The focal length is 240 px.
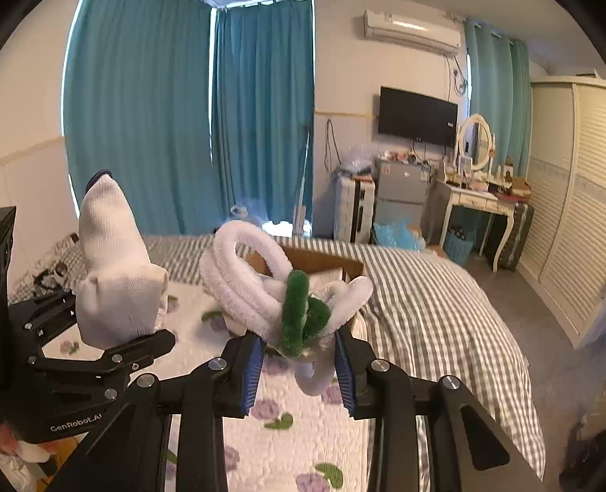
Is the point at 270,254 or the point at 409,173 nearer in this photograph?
the point at 270,254

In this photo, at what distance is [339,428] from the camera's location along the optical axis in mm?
284

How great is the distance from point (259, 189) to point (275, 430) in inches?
85.88

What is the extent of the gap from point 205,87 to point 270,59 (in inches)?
24.75

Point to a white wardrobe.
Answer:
[574, 209]

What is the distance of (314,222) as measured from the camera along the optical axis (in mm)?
2316

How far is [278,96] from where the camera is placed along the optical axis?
6.093 ft

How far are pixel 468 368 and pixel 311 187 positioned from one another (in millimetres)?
2028

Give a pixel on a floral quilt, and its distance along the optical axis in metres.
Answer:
(298, 443), 0.259 metres

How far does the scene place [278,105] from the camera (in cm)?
189.4

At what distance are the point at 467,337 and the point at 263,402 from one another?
39.9cm

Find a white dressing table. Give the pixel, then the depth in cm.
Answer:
[475, 200], 154.1 cm

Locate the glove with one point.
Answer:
[114, 267]

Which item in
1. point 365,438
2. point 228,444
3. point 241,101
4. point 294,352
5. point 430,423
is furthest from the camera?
point 241,101

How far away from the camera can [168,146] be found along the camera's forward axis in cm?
139.4

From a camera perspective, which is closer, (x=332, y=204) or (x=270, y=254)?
(x=270, y=254)

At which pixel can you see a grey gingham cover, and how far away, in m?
[436,306], 0.460 m

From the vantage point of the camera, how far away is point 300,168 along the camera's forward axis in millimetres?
2154

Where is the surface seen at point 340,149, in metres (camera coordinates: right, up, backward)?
(0.329, 0.835, -1.967)

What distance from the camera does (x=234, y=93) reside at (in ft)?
6.095

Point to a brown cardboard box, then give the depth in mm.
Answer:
(318, 263), 489 mm

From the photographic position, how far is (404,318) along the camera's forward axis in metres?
0.445

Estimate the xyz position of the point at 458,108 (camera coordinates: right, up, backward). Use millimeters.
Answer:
(1391, 1245, -1567)
